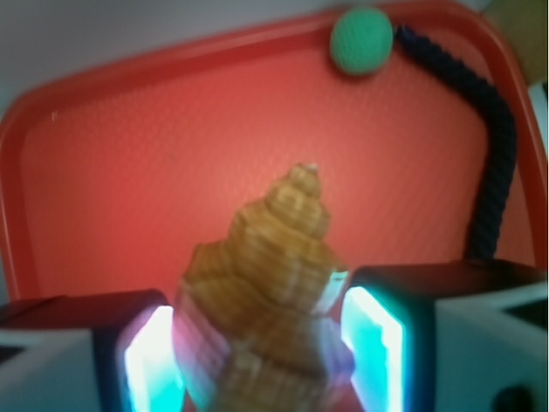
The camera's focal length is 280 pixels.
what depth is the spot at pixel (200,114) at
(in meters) The spot at pixel (200,114) sits about 0.205 meters away.
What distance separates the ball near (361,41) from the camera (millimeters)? Roughly 171 millimeters.
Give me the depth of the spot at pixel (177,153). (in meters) 0.205 meters or so.
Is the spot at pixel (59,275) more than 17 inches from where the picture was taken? Nope.
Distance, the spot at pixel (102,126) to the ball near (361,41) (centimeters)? Around 19.1 centimeters.
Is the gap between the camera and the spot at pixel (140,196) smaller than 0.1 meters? Nope.
